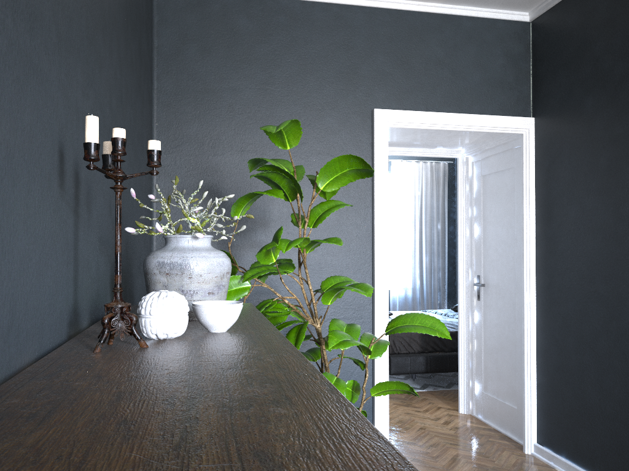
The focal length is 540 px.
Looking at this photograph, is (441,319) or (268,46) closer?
(268,46)

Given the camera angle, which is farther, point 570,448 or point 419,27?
point 419,27

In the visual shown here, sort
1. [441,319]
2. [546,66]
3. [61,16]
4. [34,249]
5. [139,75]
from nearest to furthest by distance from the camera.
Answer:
[34,249] < [61,16] < [139,75] < [546,66] < [441,319]

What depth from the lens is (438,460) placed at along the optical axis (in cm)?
354

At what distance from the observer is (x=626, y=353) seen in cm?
289

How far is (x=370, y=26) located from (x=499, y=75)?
0.95 meters

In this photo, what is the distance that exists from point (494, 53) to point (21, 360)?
3.59 metres

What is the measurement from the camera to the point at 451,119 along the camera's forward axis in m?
3.58

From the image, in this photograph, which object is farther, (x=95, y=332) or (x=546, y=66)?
(x=546, y=66)

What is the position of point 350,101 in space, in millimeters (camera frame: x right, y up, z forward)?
(229, 912, 3477)

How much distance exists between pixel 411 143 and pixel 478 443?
7.54ft

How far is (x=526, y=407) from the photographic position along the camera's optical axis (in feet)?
12.1

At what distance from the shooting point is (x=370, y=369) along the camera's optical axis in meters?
3.47

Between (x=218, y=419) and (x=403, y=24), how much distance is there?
3.45 metres

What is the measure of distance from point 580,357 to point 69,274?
2999 millimetres

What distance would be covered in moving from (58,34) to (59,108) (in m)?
0.15

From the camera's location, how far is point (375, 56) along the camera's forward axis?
3515 mm

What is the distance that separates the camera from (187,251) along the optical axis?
1459 mm

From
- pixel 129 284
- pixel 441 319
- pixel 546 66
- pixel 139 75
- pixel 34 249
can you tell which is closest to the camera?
pixel 34 249

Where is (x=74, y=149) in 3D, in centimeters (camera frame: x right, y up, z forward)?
(-56, 22, 127)

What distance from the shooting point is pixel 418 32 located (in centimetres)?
358

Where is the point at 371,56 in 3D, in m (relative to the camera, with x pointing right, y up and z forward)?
(0.37, 1.21, 3.51)

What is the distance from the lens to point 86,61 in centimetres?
140
